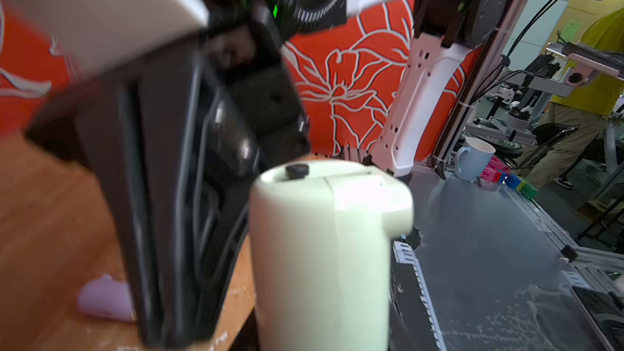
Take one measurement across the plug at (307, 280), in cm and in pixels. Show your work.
Actual span ~ 3.5 cm
Edge pixels: (254, 280), (389, 280)
Apparent span = 389 - 254 = 135 px
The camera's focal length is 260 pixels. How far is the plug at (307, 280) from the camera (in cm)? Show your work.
Distance from the camera = focal length * actual span / apparent span = 260 * 3.5 / 135 = 6.7 cm
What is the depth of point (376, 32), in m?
0.640
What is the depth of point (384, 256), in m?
0.067
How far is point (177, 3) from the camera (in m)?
0.085
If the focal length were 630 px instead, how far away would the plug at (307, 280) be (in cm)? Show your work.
Distance from the camera = focal length * actual span / apparent span = 630 * 3.5 / 135 = 16.3 cm
